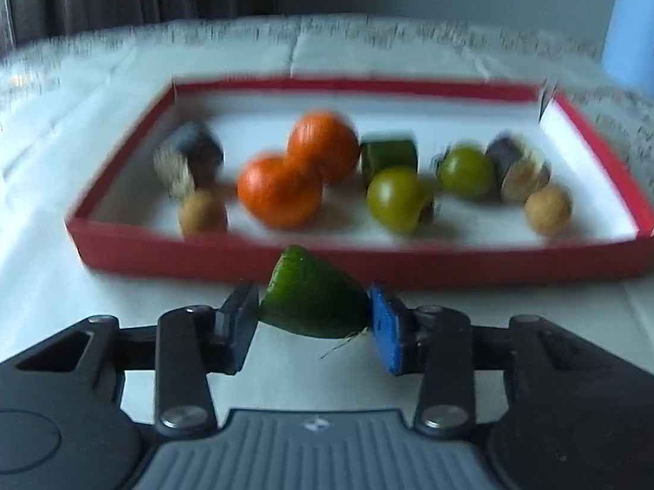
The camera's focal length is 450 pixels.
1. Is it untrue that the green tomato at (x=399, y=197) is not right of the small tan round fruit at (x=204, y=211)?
yes
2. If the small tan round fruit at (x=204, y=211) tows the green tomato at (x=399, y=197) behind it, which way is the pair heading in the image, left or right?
left
